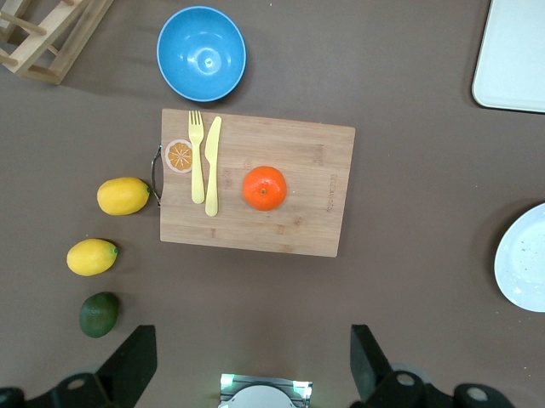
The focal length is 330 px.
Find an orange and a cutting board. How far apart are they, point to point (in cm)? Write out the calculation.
Orange: at (264, 186), depth ≈ 52.9 cm
Cutting board: at (311, 153), depth ≈ 57.4 cm
Gap in the image plane ≈ 10.0 cm
Depth gap = 57.4 − 52.9 = 4.5 cm
Total distance = √(gap in the image plane² + depth gap²) = √(10.0² + 4.5²) = 11.0 cm
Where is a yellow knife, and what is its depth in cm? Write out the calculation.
Pixel: (213, 140)
Edge pixels: (209, 216), (213, 122)
Size in the image = √((213 − 209)² + (216 − 122)²) = 94 px
Actual size ≈ 16.5 cm
Depth = focal length × actual size ÷ size in the image = 330 × 16.5 ÷ 94 = 57.9 cm
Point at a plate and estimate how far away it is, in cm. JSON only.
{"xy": [519, 263], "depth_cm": 63.2}
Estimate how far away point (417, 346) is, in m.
0.676
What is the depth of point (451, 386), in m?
0.699
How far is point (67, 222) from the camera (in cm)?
61.2
